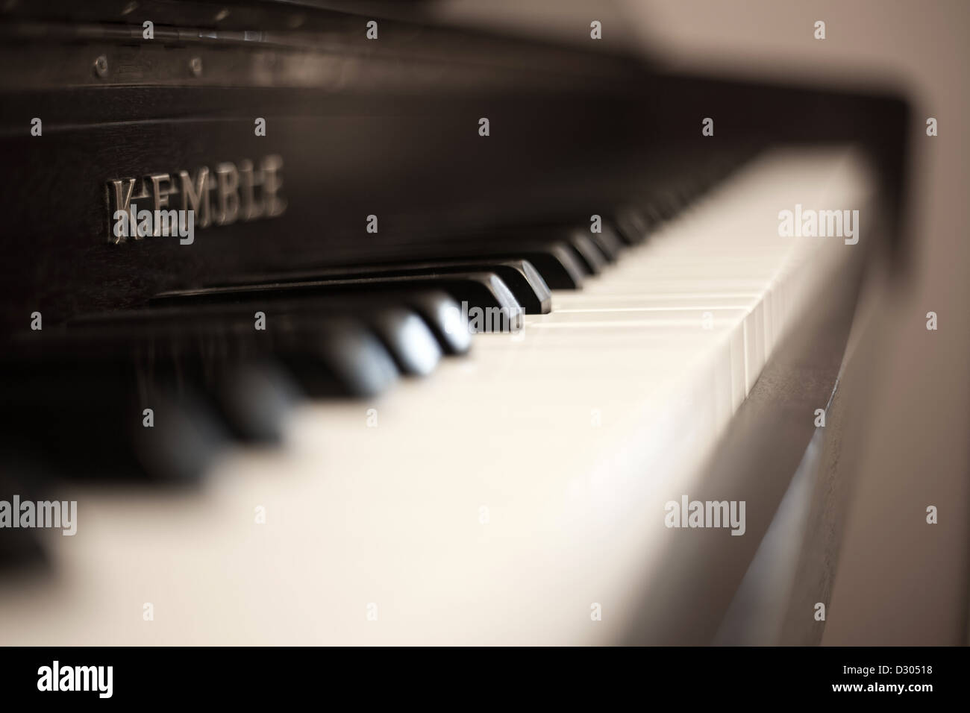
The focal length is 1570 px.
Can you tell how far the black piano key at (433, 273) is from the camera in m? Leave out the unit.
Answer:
0.342
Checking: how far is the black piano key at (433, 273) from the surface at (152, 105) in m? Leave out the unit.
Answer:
0.070
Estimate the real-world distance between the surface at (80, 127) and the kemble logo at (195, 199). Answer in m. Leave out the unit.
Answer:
0.045
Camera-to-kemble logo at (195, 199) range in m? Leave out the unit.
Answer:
0.357
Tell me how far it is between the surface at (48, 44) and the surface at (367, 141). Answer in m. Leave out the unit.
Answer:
0.148
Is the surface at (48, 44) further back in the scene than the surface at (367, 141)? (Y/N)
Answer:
N
